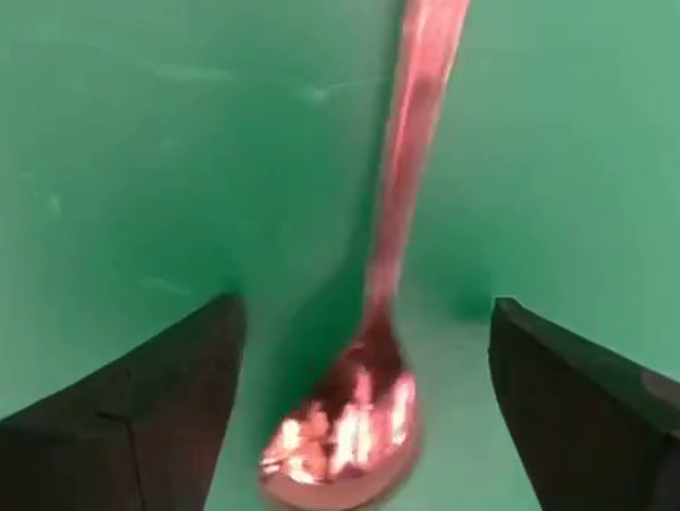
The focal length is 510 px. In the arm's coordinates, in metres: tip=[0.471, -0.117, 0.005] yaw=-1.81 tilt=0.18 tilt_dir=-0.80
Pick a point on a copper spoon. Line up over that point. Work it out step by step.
Copper spoon: pixel (352, 414)
Spot straight below the gripper: (363, 311)
Error right in the image ≈ -0.003 m
Error up in the image ≈ -0.023 m
Image right, in the arm's axes = (cos(yaw), sin(yaw)) = (cos(-1.81), sin(-1.81)) = (-0.237, -0.972)
Image up, in the arm's axes = (-sin(yaw), cos(yaw)) = (0.972, -0.237)
Move = error right × image right + error up × image up = -0.003 × (-0.237, -0.972) + (-0.023) × (0.972, -0.237) = (-0.022, 0.008) m
Goal = tip + move = (0.471, -0.117) + (-0.022, 0.008) = (0.449, -0.109) m
Length of the move = √((-0.022)² + 0.008²) = 0.023 m
Lined up before moving (within 0.02 m)? 0.023 ≥ 0.02, so no
